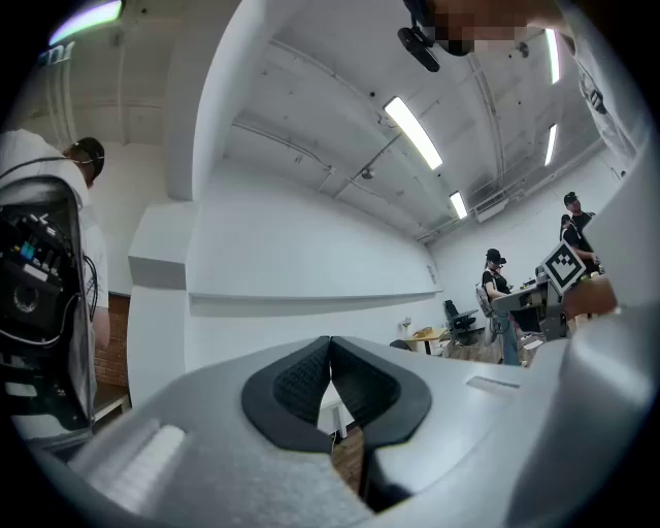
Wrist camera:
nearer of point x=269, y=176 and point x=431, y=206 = point x=269, y=176
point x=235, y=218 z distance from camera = 1.31 meters
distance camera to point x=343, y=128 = 1.65 meters
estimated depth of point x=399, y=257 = 3.05 meters
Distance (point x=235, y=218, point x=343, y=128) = 1.74 meters
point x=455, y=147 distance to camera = 2.02 meters
